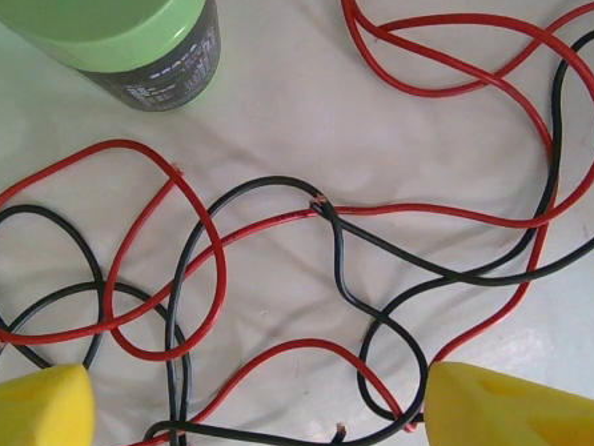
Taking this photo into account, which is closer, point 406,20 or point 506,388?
point 506,388

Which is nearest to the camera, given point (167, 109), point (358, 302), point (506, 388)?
point (506, 388)

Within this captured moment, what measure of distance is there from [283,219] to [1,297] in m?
0.116

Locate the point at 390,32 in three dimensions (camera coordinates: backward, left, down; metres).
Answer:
(-0.208, -0.037, -0.076)

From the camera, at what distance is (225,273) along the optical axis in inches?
7.42

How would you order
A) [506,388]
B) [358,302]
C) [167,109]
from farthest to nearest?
[358,302] > [167,109] > [506,388]

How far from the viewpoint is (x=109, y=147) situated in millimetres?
198

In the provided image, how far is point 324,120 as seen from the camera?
20.8 cm

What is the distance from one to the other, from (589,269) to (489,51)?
0.323ft

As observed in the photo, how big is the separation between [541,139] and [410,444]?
0.444 ft

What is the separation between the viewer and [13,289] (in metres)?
0.199

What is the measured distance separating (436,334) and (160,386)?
113 millimetres

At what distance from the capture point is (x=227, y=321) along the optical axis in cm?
21.0

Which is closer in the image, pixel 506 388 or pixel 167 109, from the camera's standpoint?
pixel 506 388

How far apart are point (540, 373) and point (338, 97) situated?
0.460 ft

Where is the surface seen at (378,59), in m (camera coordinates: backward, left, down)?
(-0.209, -0.032, -0.065)

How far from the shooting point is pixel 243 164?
20.6cm

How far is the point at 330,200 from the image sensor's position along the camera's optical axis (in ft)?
0.693

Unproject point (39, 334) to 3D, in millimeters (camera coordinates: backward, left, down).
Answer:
(-202, 102, 45)

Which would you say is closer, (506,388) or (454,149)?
(506,388)

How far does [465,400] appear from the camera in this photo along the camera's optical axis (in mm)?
81

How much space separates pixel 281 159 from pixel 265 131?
0.042 feet

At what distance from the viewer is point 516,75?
216mm
